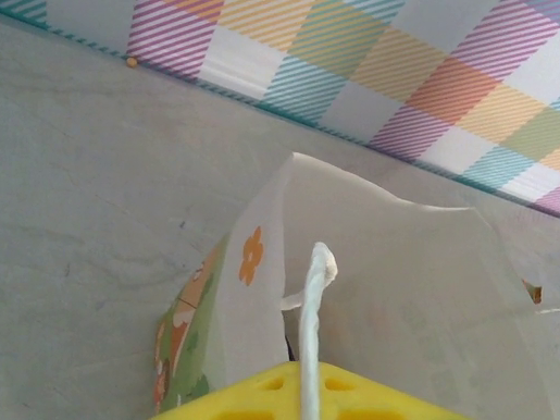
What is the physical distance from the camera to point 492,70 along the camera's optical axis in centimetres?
52.2

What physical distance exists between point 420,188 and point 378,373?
1.260 ft

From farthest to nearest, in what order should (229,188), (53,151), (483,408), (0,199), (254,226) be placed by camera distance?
(229,188) → (53,151) → (0,199) → (483,408) → (254,226)

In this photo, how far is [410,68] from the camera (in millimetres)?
526

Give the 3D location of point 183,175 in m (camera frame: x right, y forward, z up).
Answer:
(-0.105, 0.473, 0.037)

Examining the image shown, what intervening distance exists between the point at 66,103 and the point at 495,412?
46.9 cm

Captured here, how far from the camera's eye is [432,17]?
1.545 ft

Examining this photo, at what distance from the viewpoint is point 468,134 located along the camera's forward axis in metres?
0.617

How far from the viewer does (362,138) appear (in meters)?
0.634

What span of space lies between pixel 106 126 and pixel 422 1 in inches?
14.33

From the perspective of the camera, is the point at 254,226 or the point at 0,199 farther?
the point at 0,199

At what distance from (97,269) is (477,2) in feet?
1.546

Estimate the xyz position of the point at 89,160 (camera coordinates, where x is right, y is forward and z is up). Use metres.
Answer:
(-0.190, 0.436, 0.049)

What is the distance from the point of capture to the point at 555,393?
20.9cm

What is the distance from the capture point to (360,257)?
286 millimetres

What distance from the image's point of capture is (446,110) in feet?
1.906

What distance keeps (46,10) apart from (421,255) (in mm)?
486

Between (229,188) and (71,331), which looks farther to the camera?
(229,188)

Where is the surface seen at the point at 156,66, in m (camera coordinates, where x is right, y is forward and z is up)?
(-0.155, 0.546, 0.179)

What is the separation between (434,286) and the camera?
0.856 feet

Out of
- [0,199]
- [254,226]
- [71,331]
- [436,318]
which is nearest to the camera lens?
[254,226]

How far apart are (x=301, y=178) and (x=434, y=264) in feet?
0.385

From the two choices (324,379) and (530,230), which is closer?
(324,379)
